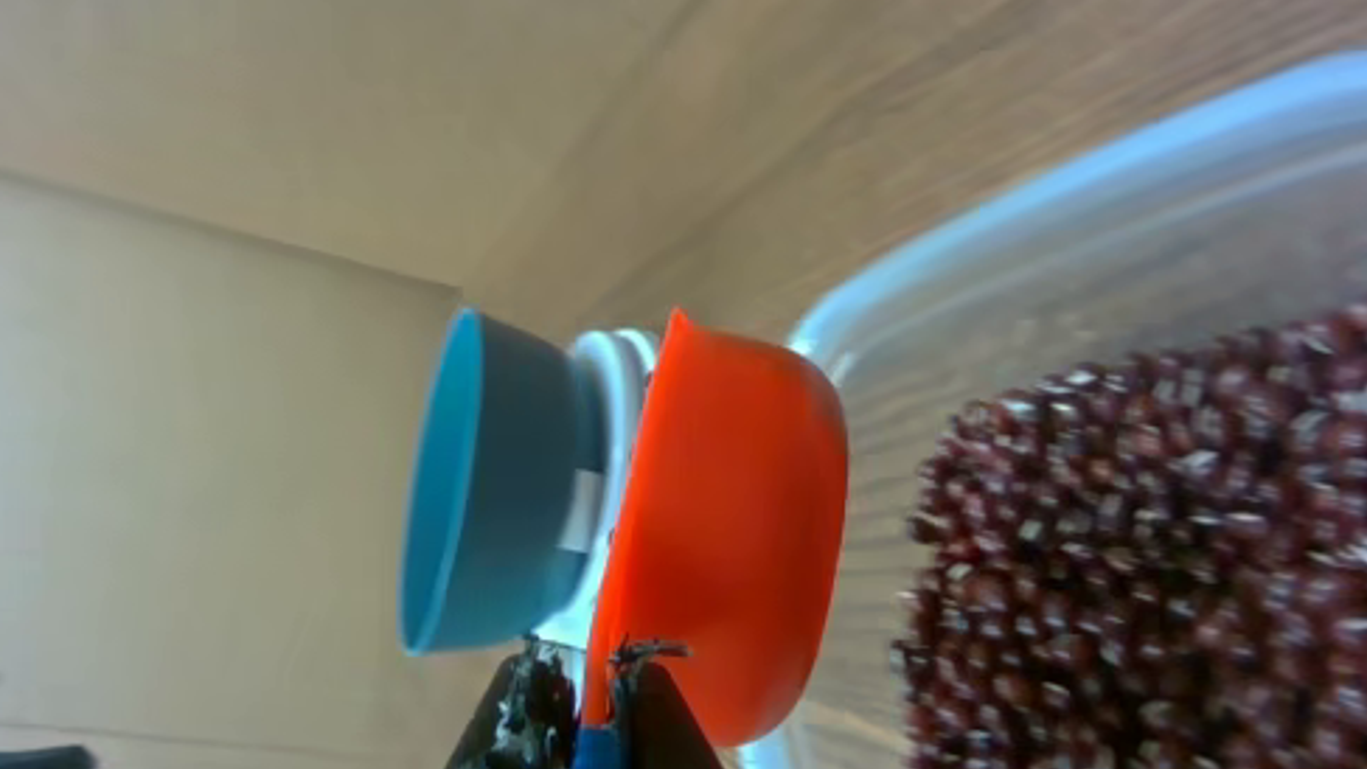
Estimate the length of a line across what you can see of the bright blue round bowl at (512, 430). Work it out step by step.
Physical span ~ 13.9 cm
Opposite edges: (480, 643), (527, 332)
Span in the image = sqrt((527 - 480)**2 + (643 - 332)**2) = 315 px
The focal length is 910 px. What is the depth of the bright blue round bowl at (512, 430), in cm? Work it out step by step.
Distance = focal length * physical span / span in the image = 910 * 13.9 / 315 = 40.2 cm
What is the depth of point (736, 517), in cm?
11.6
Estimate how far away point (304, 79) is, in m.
0.709
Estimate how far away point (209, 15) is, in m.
0.638
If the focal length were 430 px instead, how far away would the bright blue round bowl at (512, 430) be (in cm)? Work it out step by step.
Distance = focal length * physical span / span in the image = 430 * 13.9 / 315 = 19.0 cm
